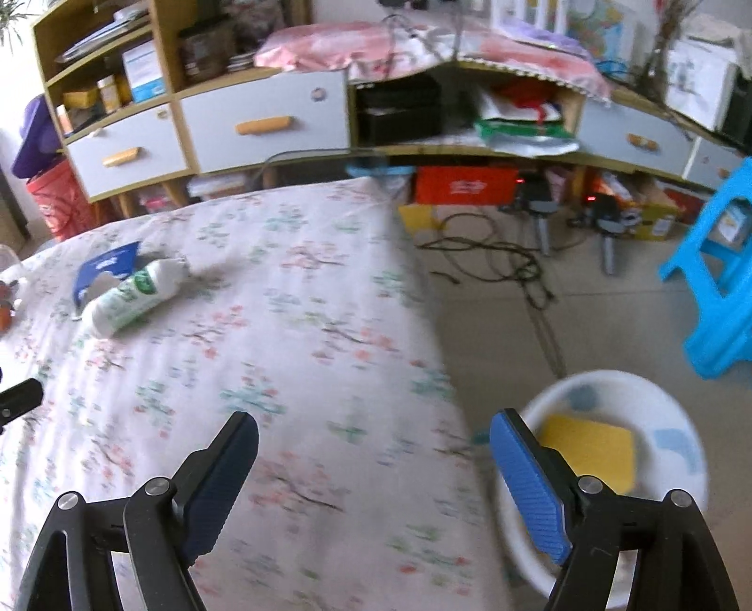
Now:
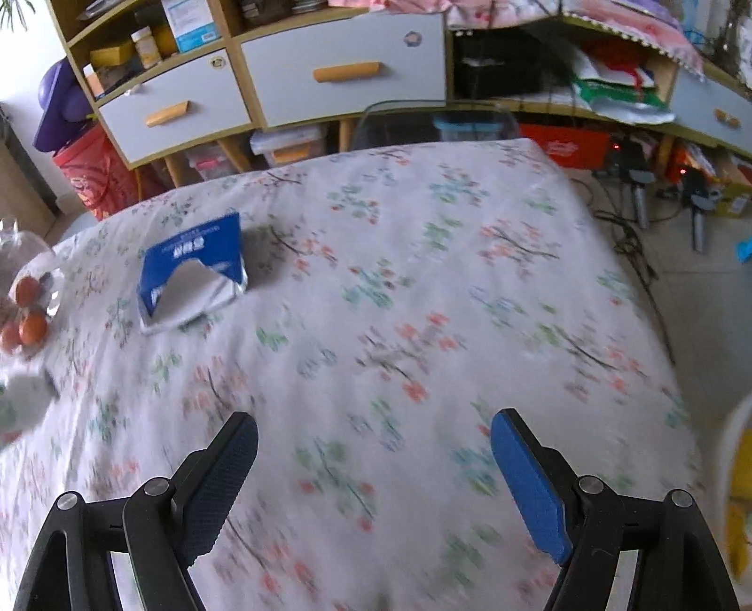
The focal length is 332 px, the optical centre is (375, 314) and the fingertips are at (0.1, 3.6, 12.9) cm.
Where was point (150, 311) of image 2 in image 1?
[78, 305]
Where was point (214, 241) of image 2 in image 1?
[122, 259]
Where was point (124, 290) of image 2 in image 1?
[66, 292]
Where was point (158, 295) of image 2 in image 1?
[84, 294]
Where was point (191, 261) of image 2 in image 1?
[106, 272]
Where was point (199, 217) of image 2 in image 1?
[119, 244]
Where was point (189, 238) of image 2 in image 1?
[108, 257]
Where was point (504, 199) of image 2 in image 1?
[317, 226]
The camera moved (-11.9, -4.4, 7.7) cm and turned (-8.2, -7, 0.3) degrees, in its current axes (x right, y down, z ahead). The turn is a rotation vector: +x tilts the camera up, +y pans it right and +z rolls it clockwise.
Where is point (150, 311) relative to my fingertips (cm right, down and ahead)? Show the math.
In image 1: (78, 305)
Lens distortion: noticeable, but triangulation still works here
With the camera's turn undone = (78, 305) rotated by (8.2, 7, -0.3) degrees = (141, 261)
Parallax in y = 261 − 311 = -50 px
Pixels from centre = 261 − 314 = -53 px
Depth = (focal length × move down − pixels from centre × move ahead) / parallax = (332 × (-4.4) − (-53) × 7.7) / (-50) = (-1460.8 − (-408.1)) / (-50) = -1052.7 / (-50) = 21.1 cm
Right of the camera ≈ -17.2 cm
Down from the camera ≈ -0.2 cm
From the fingertips = (right, down, depth) − fingertips = (-17.2, -0.2, 21.1) − (0.1, 3.6, 12.9) = (-17.3, -3.8, 8.2) cm
Would closing now pinch that exact spot? no
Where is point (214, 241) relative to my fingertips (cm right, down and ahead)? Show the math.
In image 1: (122, 259)
Lens distortion: too large to triangulate
Depth ≈ 21.7 cm
Right of the camera ≈ -11.7 cm
Down from the camera ≈ -5.3 cm
From the fingertips = (right, down, depth) − fingertips = (-11.7, -5.3, 21.7) − (0.1, 3.6, 12.9) = (-11.8, -8.9, 8.8) cm
Would closing now pinch that exact spot? no
